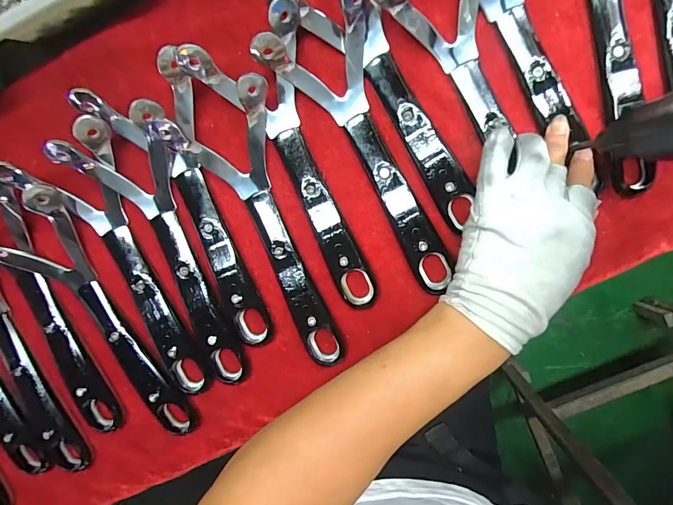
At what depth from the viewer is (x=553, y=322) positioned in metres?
0.946

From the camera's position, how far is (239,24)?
0.955 ft

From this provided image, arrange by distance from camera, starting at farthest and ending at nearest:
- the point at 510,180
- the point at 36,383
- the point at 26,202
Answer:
the point at 36,383, the point at 26,202, the point at 510,180

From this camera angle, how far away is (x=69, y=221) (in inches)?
11.90

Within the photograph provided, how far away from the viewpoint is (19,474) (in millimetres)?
343

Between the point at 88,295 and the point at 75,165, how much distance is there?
0.105 metres

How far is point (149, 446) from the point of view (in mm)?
337

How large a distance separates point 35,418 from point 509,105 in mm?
465

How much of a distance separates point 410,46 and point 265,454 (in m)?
0.295

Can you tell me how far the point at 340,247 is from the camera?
0.294m

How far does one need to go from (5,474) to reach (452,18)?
0.535 metres

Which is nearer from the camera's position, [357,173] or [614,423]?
[357,173]

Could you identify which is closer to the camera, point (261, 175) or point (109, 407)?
point (261, 175)

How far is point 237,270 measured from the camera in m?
0.303

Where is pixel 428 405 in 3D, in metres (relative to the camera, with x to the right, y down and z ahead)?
(0.059, 0.097, 0.244)

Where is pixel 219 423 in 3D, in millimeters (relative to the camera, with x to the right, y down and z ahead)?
(-101, 148, 332)

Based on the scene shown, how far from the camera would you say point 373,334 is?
0.314 m

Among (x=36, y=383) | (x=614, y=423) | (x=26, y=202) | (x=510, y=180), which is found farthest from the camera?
(x=614, y=423)

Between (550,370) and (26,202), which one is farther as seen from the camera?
(550,370)

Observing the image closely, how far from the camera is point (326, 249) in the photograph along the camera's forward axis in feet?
0.966

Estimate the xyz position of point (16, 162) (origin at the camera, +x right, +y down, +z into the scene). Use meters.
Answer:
(-0.235, -0.066, 0.281)

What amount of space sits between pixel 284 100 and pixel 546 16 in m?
0.201

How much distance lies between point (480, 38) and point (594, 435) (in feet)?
3.436
